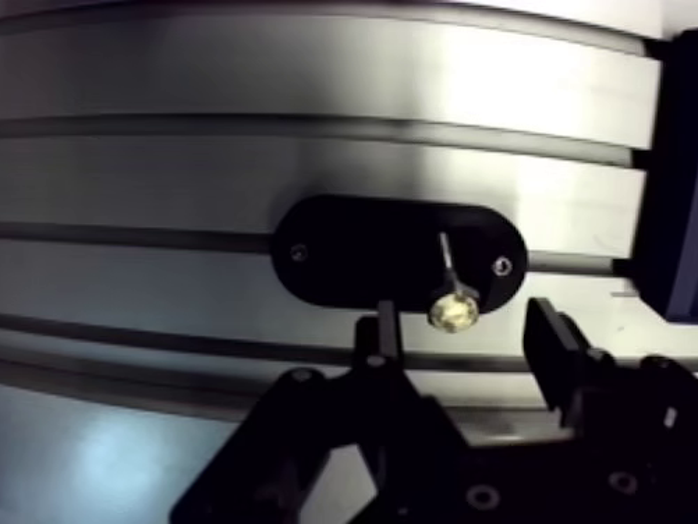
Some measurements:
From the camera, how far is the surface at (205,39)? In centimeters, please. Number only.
19.8
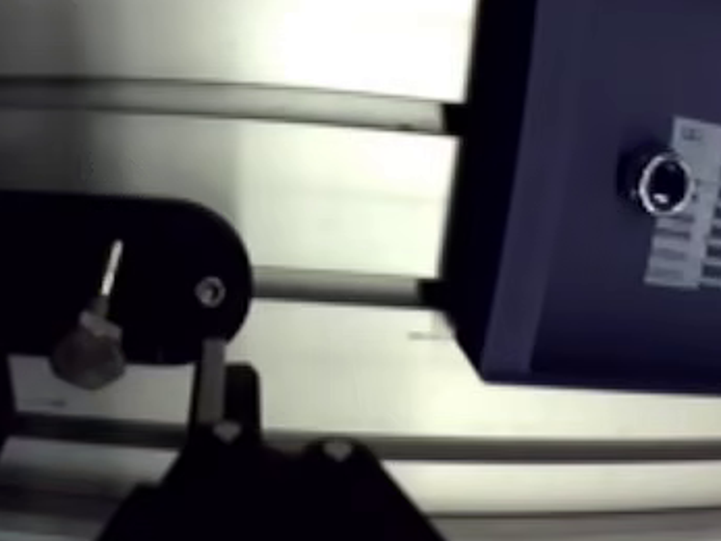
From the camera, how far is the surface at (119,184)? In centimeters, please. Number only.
20.8
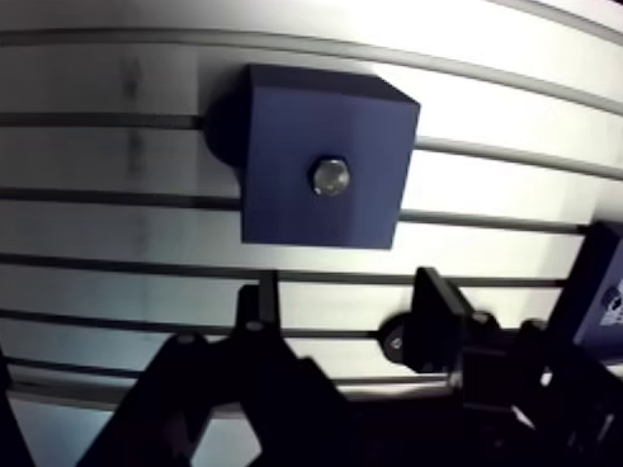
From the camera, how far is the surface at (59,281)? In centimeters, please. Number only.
30.2
